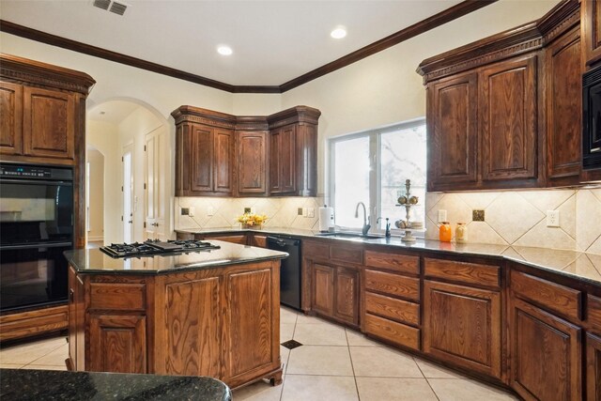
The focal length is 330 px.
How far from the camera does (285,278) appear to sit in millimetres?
3936

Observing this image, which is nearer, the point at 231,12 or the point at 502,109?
the point at 502,109

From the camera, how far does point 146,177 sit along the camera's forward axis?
5.76 metres

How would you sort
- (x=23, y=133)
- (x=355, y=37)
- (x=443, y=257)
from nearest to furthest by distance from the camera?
(x=443, y=257) < (x=23, y=133) < (x=355, y=37)

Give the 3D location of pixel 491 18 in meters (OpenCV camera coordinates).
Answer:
(1.66, -1.58, 2.86)

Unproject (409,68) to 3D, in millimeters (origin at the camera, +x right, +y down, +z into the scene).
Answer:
(1138, -1378, 3430)

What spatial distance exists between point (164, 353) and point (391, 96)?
3.18 meters

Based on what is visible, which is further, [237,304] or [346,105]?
[346,105]

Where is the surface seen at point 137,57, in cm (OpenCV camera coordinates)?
(-204, -178, 412)

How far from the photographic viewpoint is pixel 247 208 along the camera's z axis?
509 centimetres

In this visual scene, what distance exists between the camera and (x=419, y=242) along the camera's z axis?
290cm

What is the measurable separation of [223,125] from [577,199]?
3991 mm

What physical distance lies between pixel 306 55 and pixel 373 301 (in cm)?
296

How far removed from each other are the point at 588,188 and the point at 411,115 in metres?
1.62

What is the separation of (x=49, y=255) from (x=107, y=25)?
2351mm

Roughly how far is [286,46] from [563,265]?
334 centimetres

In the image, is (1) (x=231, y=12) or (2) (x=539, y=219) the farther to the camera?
(1) (x=231, y=12)

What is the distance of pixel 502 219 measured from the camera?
2.75 meters

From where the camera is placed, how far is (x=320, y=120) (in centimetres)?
443

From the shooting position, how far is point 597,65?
172 centimetres

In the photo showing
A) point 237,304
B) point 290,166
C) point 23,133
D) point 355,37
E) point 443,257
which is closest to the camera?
point 237,304

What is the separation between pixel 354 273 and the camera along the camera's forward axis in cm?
317

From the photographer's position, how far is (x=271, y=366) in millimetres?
2248
